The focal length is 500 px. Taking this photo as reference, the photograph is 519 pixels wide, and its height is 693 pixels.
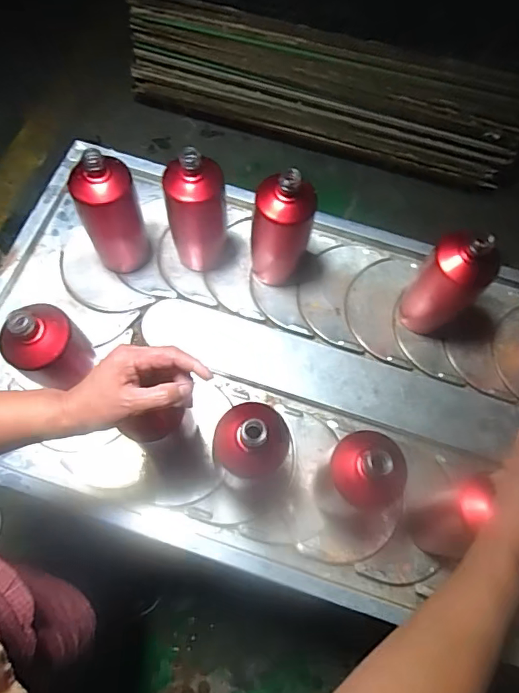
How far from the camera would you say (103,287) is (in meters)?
0.75

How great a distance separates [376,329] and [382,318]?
21mm

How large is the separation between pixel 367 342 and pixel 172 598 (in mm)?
848

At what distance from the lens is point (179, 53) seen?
148.3 centimetres

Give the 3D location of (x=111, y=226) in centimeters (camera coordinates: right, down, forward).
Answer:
(-20.5, -16.6, 68.8)

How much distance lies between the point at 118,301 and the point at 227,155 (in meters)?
1.19

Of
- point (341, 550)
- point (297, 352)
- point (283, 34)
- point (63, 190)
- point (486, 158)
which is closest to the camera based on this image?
point (341, 550)

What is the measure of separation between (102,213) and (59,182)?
18.4 centimetres

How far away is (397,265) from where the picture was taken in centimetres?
79.0

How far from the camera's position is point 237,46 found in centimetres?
141.7

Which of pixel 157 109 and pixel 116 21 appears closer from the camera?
pixel 116 21

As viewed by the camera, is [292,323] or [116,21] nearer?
[292,323]

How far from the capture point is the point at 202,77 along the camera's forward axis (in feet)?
5.02

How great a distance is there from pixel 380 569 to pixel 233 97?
4.740 feet

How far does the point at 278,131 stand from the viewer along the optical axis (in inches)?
65.12

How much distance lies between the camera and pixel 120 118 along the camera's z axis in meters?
1.74

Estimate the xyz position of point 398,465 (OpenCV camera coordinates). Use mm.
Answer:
(140, 120, 504)

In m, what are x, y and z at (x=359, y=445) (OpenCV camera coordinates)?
(0.103, 0.102, 0.514)

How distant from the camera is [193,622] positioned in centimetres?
118.4

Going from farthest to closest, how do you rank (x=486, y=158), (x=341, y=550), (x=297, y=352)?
(x=486, y=158), (x=297, y=352), (x=341, y=550)

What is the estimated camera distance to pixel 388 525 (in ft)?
2.11

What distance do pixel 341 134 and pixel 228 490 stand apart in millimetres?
1319

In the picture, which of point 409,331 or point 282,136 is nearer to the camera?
point 409,331
